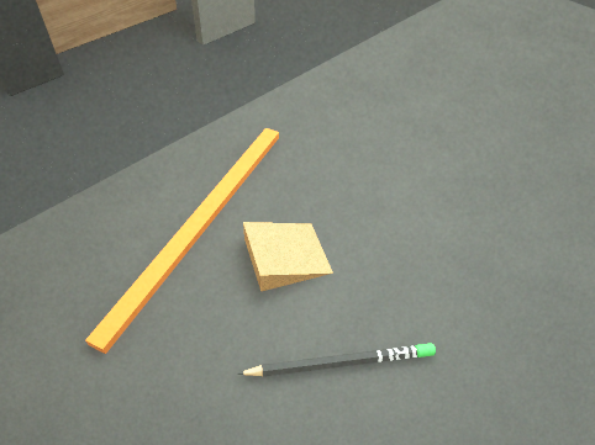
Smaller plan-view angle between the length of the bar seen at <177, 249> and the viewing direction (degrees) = 24
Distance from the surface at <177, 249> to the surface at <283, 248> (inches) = 3.0
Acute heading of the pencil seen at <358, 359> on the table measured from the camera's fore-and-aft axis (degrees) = 80
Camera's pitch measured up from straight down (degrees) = 40
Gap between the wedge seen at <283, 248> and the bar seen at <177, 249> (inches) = 1.2
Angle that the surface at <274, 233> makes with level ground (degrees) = 20
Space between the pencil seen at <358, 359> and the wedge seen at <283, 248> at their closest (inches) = 2.1
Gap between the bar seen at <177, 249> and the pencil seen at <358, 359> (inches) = 3.1
